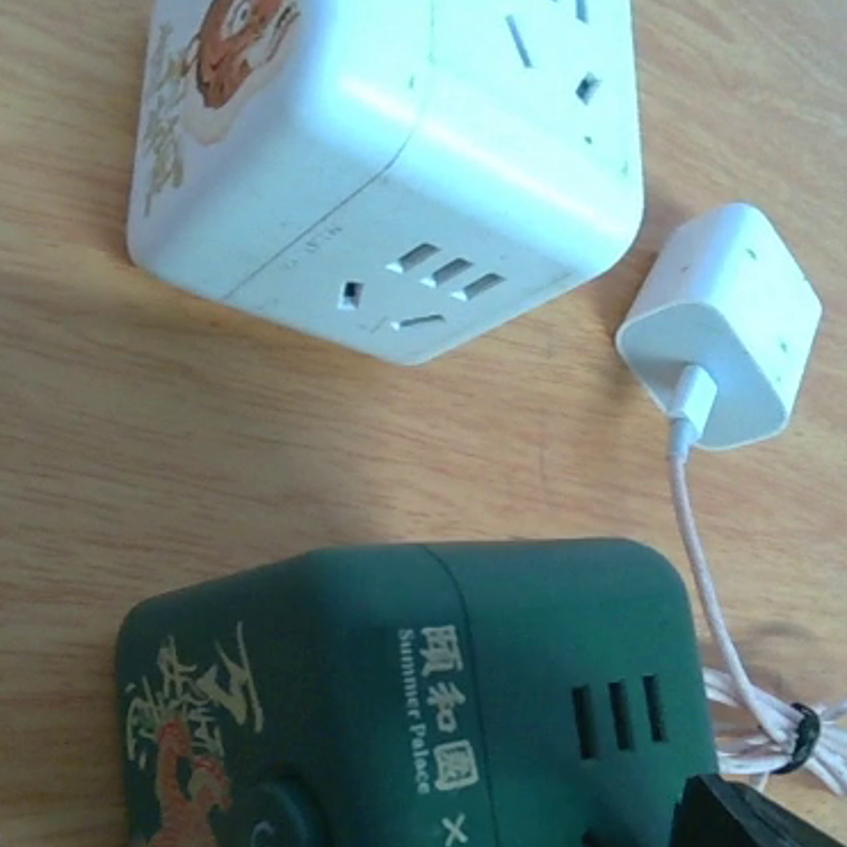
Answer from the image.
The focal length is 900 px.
Prompt: Does the dark green cube socket at (405,793) fall short of being as close to the camera as the white charger plug at (722,325)?
Response: no

Prompt: To move the white charger plug at (722,325) away from the middle of the image, do I slide it right or left?
Response: right

Prompt: Measuring horizontal pixel position from the image's left edge, is the dark green cube socket at (405,793) farther from that edge than the white charger plug at (722,325)?
Response: no

Prompt: Suppose a radar at the camera lens pinged once. Would the echo off the white charger plug at (722,325) arrive before the echo off the dark green cube socket at (405,793)?
Response: no

